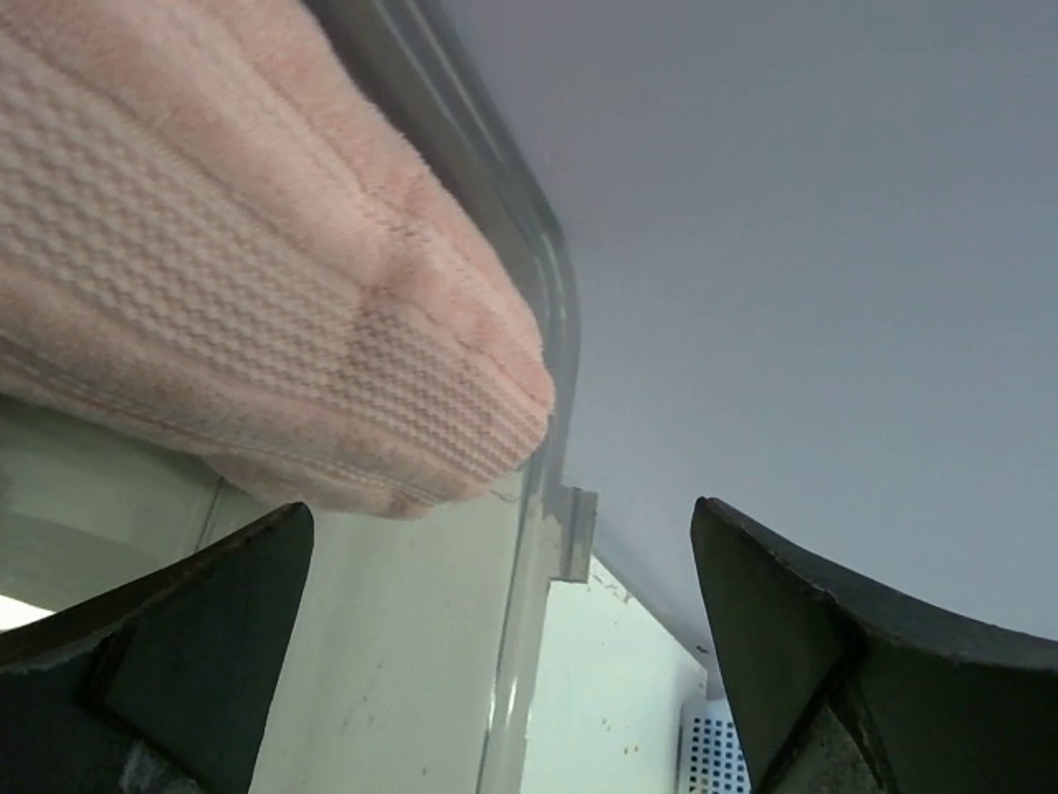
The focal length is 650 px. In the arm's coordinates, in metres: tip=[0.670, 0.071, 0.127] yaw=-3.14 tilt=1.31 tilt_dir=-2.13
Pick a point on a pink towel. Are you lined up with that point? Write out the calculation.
Pink towel: at (243, 282)
Going straight down, the gripper lands at: (327, 503)
Offset right in the image ≈ -0.055 m
Offset up in the image ≈ 0.042 m
Image right, in the arm's axes = (cos(yaw), sin(yaw)) = (cos(-3.14), sin(-3.14)) = (-1.000, -0.002)
Image up, in the arm's axes = (-sin(yaw), cos(yaw)) = (0.002, -1.000)
Move = offset right · image right + offset up · image up = -0.055 · (-1.000, -0.002) + 0.042 · (0.002, -1.000) = (0.055, -0.042) m
Goal = tip + move = (0.670, 0.071) + (0.055, -0.042) = (0.725, 0.029) m
Distance to move = √(0.055² + (-0.042)²) = 0.069 m
Lined up (within 0.02 m)? 0.069 ≥ 0.02, so no
